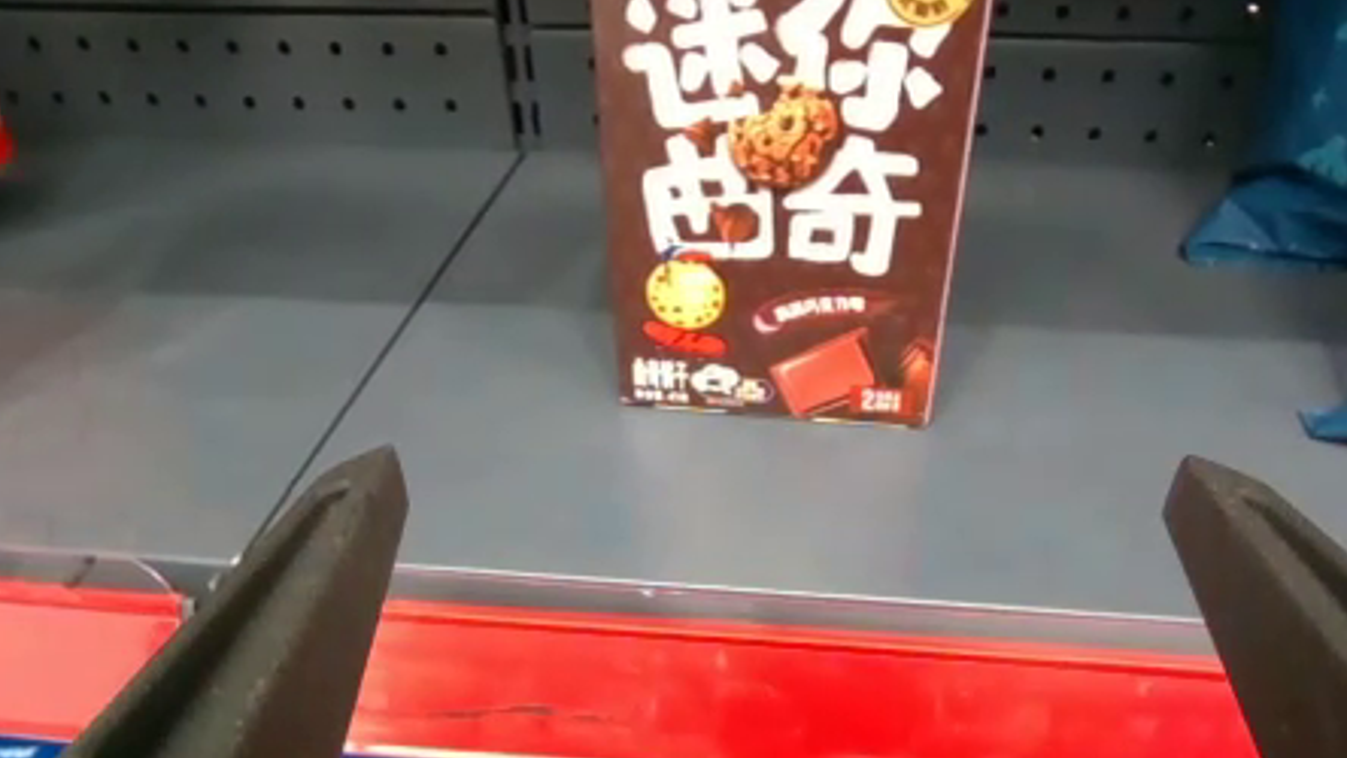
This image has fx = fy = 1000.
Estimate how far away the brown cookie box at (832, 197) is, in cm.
25.6
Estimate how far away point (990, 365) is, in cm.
32.6
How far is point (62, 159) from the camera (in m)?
0.461
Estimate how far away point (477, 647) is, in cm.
24.1
